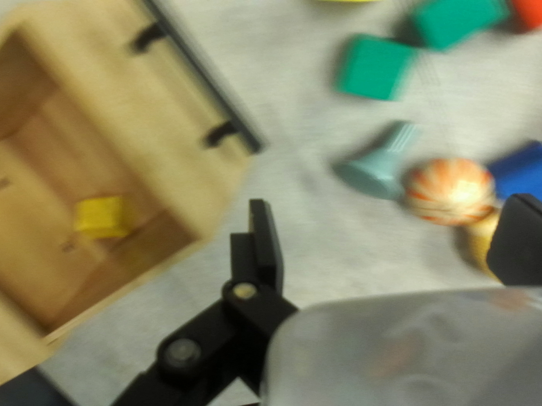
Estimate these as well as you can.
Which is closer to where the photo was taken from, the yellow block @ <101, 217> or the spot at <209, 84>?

the spot at <209, 84>

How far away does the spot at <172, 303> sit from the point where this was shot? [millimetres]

463 millimetres

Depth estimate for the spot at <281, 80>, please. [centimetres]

32.2 centimetres

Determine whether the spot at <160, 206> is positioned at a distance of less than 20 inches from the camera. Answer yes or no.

yes

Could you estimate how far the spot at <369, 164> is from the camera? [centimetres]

30.7 centimetres

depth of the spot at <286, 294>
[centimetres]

43.0 centimetres

